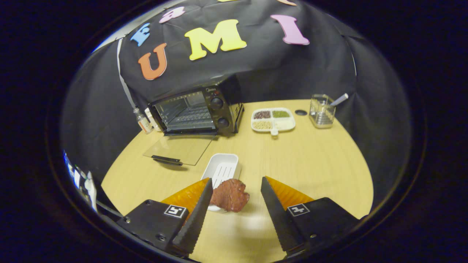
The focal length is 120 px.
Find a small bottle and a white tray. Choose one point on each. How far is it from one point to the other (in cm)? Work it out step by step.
Small bottle: pixel (143, 123), depth: about 54.1 cm
White tray: pixel (283, 123), depth: about 38.5 cm
Gap across the image: about 72.6 cm
Depth gap = 54.1 - 38.5 = 15.6 cm
Straight-line distance = sqrt(gap across the image^2 + depth gap^2) = sqrt(72.6^2 + 15.6^2) = 74.3 cm
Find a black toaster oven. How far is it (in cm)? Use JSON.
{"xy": [200, 110], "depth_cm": 53.3}
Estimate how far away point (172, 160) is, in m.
0.295
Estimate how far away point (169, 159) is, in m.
0.304
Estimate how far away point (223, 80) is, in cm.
32.9
